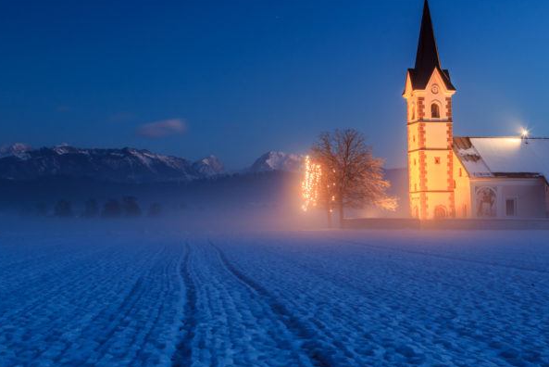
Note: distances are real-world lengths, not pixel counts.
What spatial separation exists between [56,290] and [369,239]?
1067 inches

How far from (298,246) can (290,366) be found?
2618cm

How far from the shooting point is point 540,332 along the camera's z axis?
975cm

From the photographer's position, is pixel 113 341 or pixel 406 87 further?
pixel 406 87

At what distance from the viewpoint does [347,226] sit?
58.4 meters

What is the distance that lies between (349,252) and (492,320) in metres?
18.3

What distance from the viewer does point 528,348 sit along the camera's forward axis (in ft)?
28.3

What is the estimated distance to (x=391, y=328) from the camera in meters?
10.2

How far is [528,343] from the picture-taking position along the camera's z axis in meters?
8.94

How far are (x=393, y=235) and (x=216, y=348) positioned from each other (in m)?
37.3

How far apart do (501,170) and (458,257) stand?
116ft

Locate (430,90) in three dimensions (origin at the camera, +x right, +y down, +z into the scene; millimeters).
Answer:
(17407, -10398, 60854)

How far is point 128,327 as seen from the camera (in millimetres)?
10850

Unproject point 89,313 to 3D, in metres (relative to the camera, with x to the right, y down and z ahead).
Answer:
(-4.07, 2.86, 12.48)

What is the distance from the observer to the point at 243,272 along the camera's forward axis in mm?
20533

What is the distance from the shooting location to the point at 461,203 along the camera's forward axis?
189ft

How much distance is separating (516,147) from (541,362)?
5755 centimetres

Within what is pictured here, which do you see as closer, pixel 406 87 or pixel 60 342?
pixel 60 342

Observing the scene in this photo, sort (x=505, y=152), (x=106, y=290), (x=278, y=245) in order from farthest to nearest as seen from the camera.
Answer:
1. (x=505, y=152)
2. (x=278, y=245)
3. (x=106, y=290)

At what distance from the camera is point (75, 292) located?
16175 millimetres

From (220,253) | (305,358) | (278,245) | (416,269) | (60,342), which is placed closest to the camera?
(305,358)

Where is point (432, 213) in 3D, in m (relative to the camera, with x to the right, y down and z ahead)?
(17.01, 3.23, 58.75)

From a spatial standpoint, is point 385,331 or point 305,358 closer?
point 305,358
